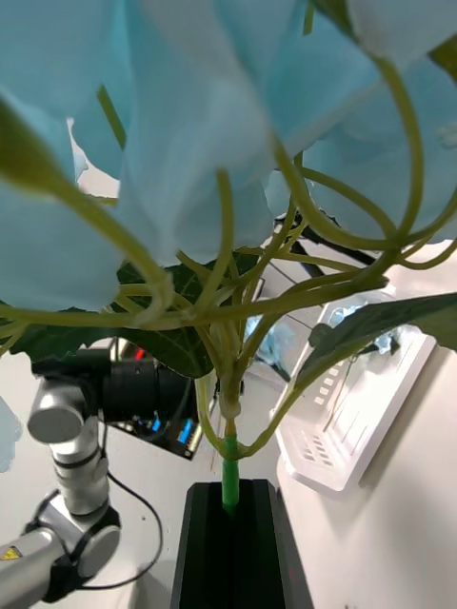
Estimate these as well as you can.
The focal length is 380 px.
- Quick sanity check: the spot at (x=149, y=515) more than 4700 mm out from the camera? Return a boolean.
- False
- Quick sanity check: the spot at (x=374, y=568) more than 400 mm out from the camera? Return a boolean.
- True
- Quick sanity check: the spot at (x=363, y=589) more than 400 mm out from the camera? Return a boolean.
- True
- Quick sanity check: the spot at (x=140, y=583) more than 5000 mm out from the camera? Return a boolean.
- False
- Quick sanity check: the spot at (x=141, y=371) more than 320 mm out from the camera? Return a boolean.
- True
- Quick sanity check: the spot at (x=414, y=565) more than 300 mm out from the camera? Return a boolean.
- True
